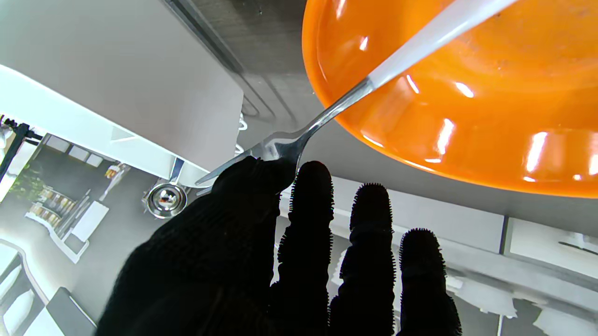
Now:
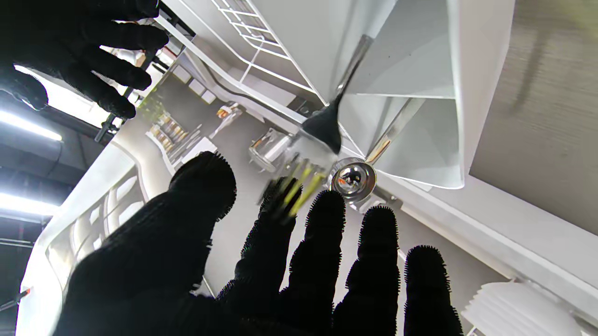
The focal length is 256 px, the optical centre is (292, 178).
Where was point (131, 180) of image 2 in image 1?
[13, 272]
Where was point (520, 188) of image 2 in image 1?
[345, 172]
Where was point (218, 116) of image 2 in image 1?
[107, 177]
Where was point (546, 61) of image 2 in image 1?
[277, 90]
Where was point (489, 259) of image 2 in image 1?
[342, 231]
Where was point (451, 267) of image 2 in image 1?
hidden
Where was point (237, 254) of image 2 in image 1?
hidden
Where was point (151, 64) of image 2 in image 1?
[24, 140]
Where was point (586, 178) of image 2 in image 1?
[358, 154]
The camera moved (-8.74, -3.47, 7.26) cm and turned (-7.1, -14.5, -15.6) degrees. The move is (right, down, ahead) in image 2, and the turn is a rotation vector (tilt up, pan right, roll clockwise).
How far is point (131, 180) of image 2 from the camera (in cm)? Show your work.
In image 1: (13, 272)
Lens distortion: too large to triangulate
Depth by eye ≈ 80.0 cm
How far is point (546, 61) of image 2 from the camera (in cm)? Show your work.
In image 1: (277, 90)
Lens distortion: too large to triangulate
Depth by eye ≈ 16.0 cm
